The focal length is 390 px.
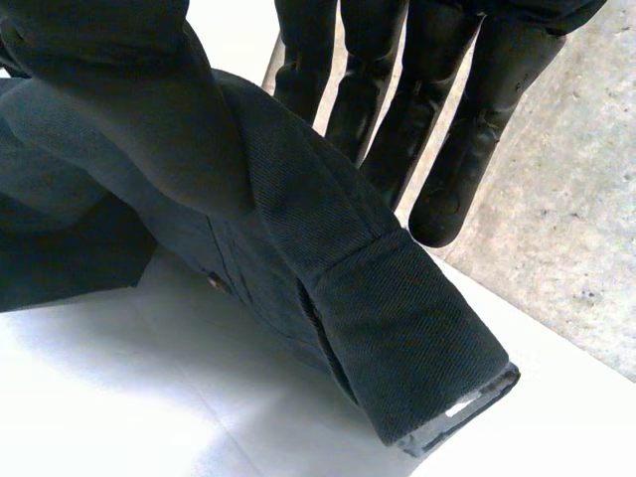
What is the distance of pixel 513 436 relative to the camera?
404 millimetres

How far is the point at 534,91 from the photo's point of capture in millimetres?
593

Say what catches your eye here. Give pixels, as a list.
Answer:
- shorts [397,317]

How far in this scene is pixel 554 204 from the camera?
1.920ft

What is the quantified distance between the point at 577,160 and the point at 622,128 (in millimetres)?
63

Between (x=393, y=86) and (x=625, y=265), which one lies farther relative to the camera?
(x=393, y=86)

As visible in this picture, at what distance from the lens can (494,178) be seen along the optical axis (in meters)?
0.636

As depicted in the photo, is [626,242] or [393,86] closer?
[626,242]

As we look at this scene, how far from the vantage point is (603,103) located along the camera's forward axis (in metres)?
0.541

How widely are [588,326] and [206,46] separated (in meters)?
0.832

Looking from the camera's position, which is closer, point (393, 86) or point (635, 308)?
point (635, 308)

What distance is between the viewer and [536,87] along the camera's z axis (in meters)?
0.591

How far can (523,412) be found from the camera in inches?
17.19

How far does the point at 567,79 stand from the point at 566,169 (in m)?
0.130

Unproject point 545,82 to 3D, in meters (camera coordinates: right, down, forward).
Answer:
(0.347, -0.229, 0.584)

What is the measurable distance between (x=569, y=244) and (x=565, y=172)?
108 millimetres

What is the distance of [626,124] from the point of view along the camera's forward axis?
1.731 ft

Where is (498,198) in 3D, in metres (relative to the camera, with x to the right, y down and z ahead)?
(0.298, -0.060, 0.633)
